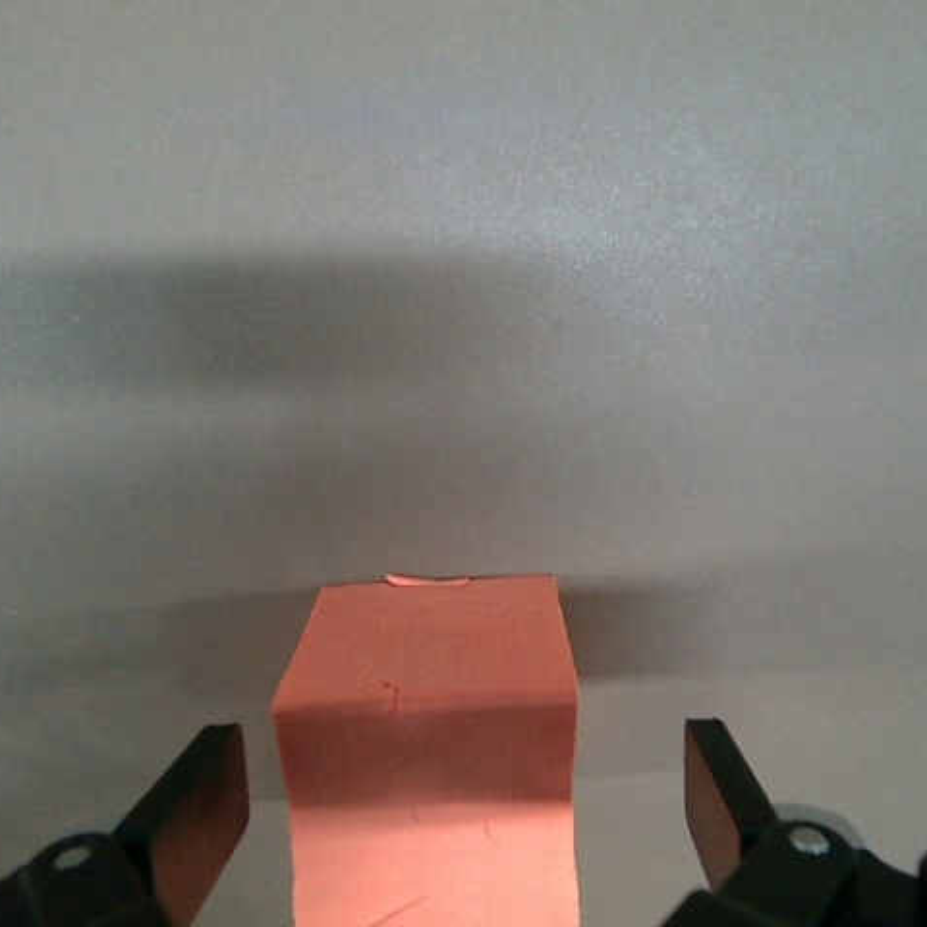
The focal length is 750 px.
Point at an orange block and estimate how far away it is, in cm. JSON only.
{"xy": [423, 705], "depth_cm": 14.0}
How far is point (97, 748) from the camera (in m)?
0.202
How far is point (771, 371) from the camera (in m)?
0.189
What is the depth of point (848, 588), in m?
0.205
